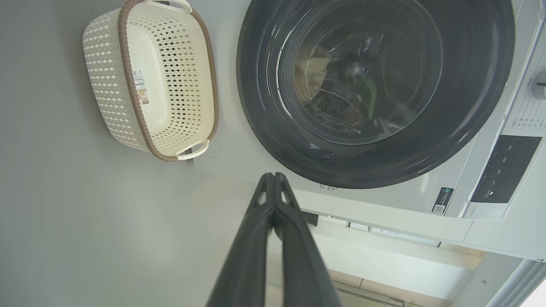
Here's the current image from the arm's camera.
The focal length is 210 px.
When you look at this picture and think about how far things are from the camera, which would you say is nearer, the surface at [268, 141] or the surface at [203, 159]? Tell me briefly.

The surface at [268, 141] is nearer.

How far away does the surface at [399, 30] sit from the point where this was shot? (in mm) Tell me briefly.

Depth: 371 millimeters.

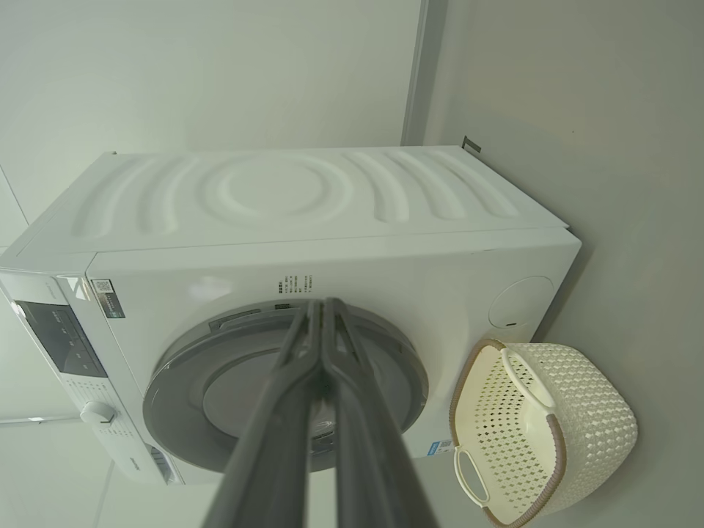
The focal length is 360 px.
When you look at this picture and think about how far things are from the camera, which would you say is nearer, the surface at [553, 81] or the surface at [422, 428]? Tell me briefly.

The surface at [553, 81] is nearer.

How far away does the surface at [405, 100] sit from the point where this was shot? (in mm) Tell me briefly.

Depth: 1005 millimeters.

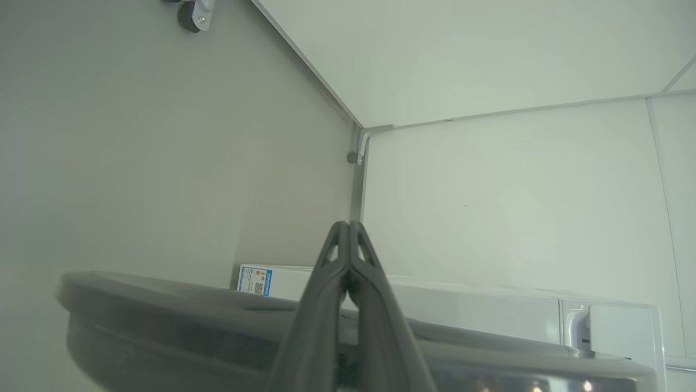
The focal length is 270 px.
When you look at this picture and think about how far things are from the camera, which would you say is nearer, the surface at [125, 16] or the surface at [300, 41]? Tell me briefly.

The surface at [125, 16] is nearer.

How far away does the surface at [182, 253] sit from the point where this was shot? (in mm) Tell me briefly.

Depth: 570 millimeters.

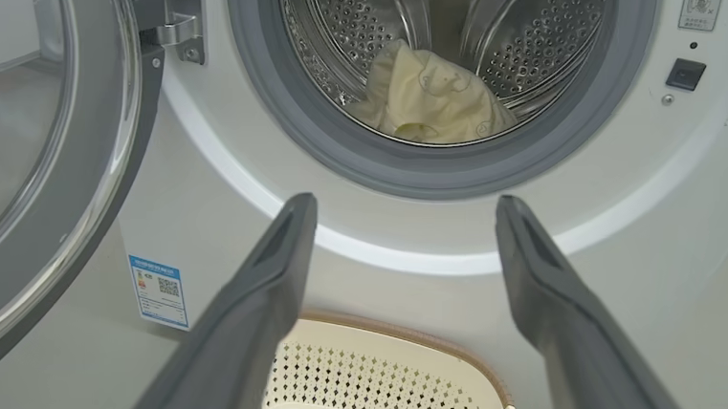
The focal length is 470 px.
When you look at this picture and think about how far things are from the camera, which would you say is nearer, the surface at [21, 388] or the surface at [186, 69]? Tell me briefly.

The surface at [186, 69] is nearer.

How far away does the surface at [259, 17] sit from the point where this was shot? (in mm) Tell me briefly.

Depth: 366 millimeters.

